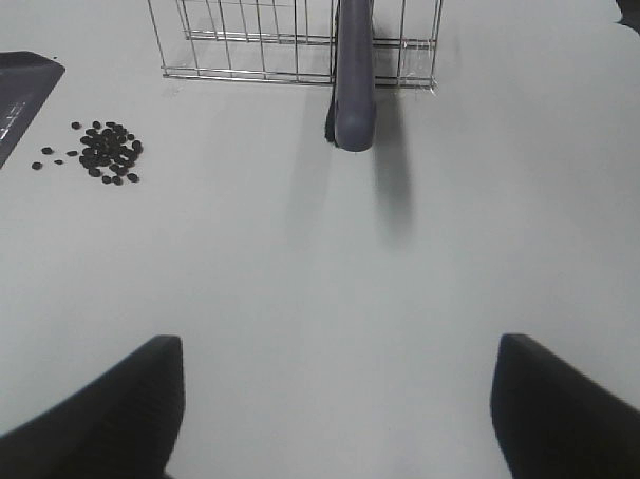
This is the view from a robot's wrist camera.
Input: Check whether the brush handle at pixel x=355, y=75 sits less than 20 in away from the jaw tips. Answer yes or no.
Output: Yes
